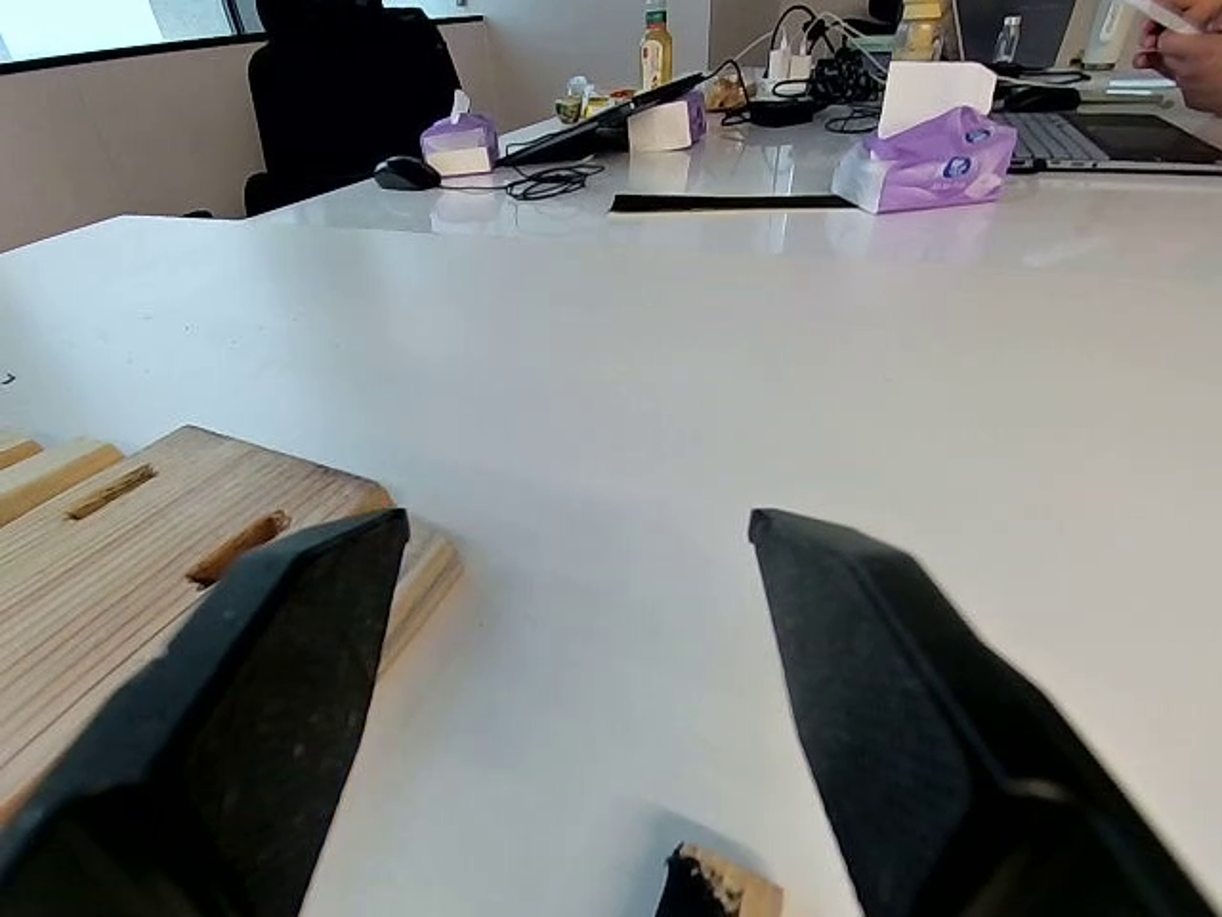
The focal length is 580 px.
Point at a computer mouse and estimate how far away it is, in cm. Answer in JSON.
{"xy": [405, 172], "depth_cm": 79.8}
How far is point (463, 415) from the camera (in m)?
0.315
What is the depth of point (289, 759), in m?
0.068
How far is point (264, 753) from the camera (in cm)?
6.3
